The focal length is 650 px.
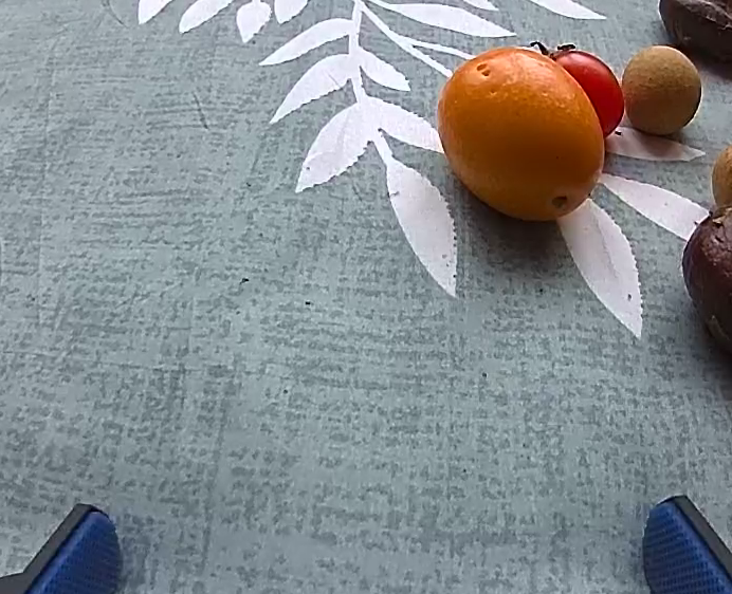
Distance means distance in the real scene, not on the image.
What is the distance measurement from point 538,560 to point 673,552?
24 mm

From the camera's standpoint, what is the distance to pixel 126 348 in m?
0.135

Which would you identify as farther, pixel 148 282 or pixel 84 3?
pixel 84 3

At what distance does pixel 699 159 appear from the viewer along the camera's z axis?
0.174 m

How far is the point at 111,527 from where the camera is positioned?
0.344ft

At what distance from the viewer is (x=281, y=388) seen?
128mm

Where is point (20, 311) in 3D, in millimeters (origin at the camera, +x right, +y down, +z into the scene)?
(-83, 3, 141)

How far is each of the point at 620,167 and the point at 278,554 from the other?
0.444 feet

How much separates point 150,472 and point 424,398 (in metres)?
0.055

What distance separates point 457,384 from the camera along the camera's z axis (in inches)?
5.03

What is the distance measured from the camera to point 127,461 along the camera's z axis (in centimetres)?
11.8

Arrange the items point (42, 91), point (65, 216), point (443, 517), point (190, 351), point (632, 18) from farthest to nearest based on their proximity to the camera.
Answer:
point (632, 18), point (42, 91), point (65, 216), point (190, 351), point (443, 517)

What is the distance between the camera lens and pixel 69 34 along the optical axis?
222 mm

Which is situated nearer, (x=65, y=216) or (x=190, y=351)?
(x=190, y=351)

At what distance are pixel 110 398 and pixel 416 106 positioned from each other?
0.118 m

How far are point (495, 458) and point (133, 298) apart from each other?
0.286ft

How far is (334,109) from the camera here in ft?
0.612

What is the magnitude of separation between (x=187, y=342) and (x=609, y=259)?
0.100 meters

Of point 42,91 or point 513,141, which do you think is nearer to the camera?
point 513,141

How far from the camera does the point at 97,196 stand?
16.6 centimetres

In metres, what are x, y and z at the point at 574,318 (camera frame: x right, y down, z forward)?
(0.046, 0.005, 0.138)

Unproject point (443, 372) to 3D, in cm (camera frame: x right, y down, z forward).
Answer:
(1.6, 1.5, 13.0)

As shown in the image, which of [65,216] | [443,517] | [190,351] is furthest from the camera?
[65,216]
